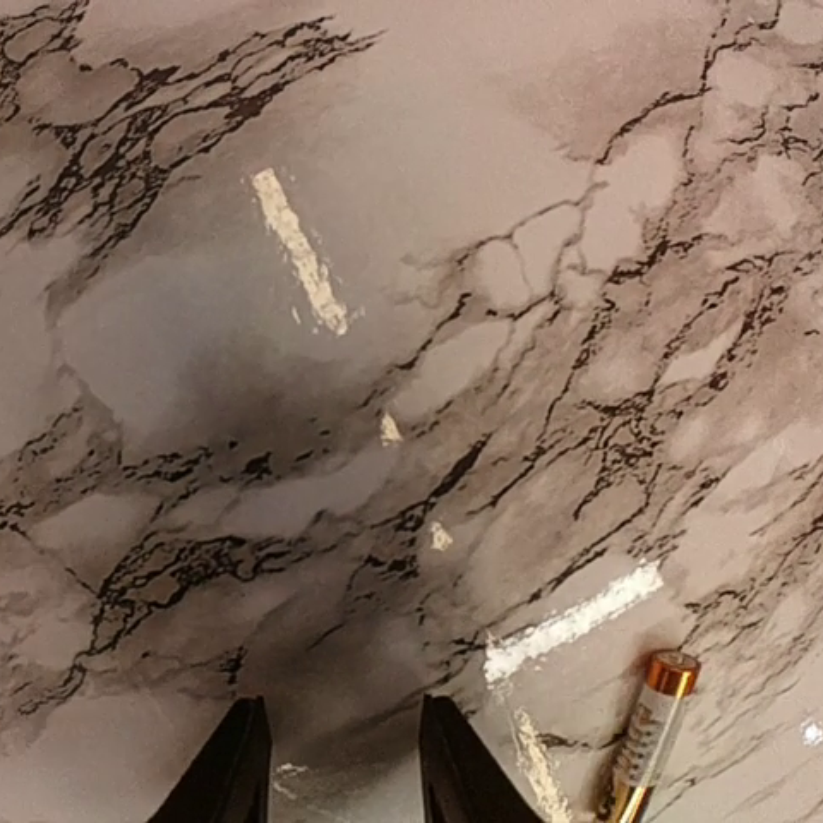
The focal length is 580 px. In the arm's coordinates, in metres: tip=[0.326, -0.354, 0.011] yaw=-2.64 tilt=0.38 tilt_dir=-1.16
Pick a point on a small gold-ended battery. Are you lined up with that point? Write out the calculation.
Small gold-ended battery: pixel (672, 669)
Going straight down, the gripper lands at: (343, 716)
Offset right in the picture ≈ 0.063 m
Offset up in the picture ≈ 0.004 m
Picture right, in the arm's axes = (cos(yaw), sin(yaw)) = (cos(-2.64), sin(-2.64)) = (-0.877, -0.481)
Picture up, in the arm's axes = (-sin(yaw), cos(yaw)) = (0.481, -0.877)
Move = offset right × picture right + offset up × picture up = 0.063 × (-0.877, -0.481) + 0.004 × (0.481, -0.877) = (-0.053, -0.034) m
Goal = tip + move = (0.326, -0.354) + (-0.053, -0.034) = (0.273, -0.388) m
Distance to move = √((-0.053)² + (-0.034)²) = 0.063 m
Lined up (within 0.02 m)? 0.063 ≥ 0.02, so no
